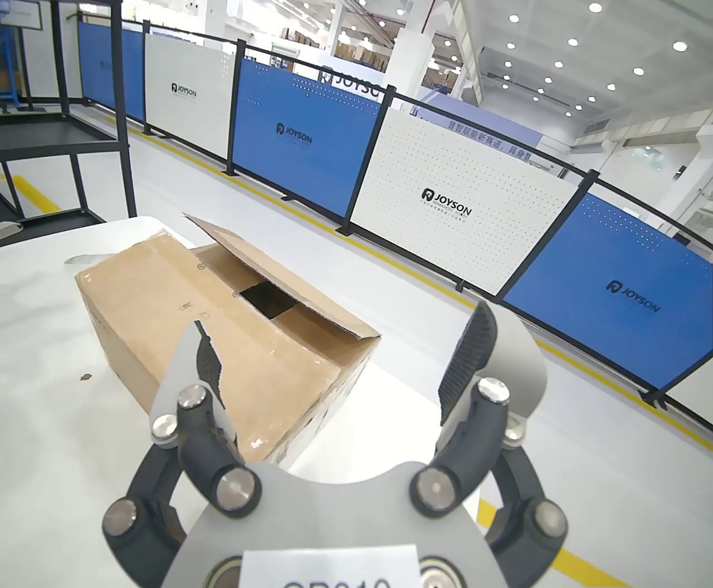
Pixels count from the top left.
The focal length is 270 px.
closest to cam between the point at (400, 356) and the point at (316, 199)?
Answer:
the point at (400, 356)
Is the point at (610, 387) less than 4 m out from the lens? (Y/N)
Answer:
Y
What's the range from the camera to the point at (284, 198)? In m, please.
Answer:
2.70 m
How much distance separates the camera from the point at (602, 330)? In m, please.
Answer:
1.95 m
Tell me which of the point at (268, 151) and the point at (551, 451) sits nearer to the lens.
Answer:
the point at (551, 451)
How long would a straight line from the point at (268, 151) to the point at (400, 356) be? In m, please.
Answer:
2.33 m
